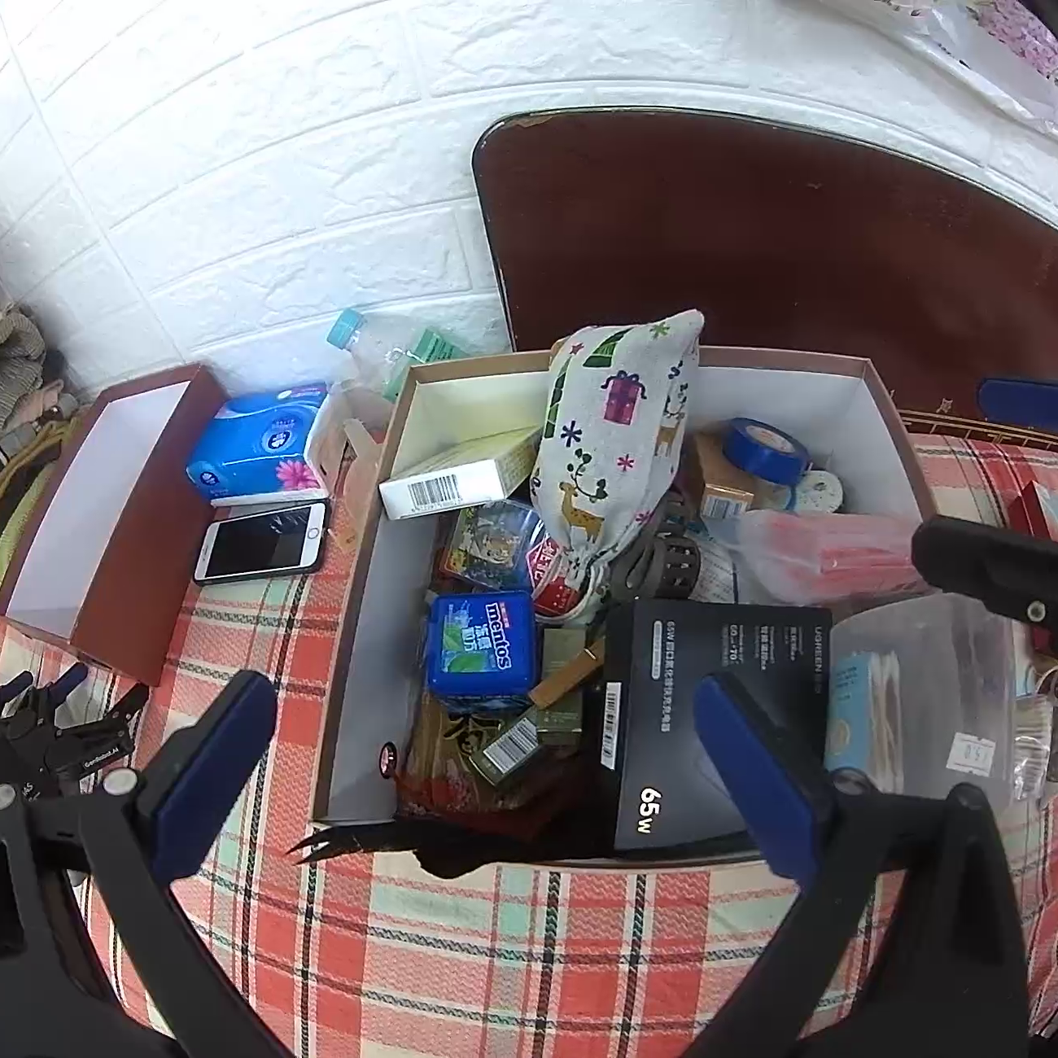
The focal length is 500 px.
Operator: With 12 o'clock as straight ahead, which is closer to the direction of the open cardboard box @ 365,619 for a viewer at the camera looking where it looks: 3 o'clock or 9 o'clock?
1: 3 o'clock 2: 9 o'clock
Robot: 2
Operator: Which direction, left or right, would you tug the open cardboard box @ 365,619 to get it farther from the middle of the image?
1: left 2: right
Robot: 1
